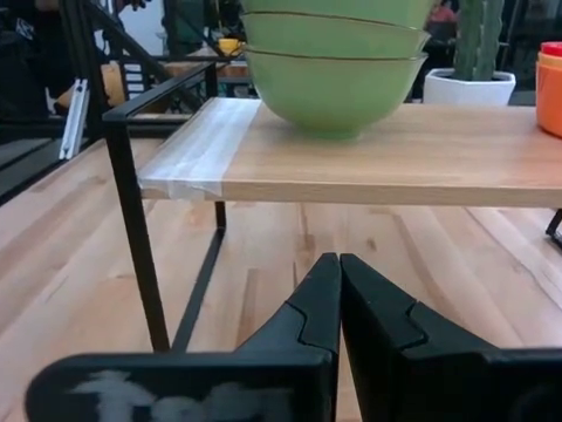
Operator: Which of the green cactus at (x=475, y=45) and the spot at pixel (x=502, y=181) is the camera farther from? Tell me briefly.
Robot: The green cactus at (x=475, y=45) is further.
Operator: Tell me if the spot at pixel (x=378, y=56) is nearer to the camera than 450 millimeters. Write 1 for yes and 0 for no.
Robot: 1
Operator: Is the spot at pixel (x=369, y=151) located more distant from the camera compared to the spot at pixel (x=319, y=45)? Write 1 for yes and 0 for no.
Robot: 1
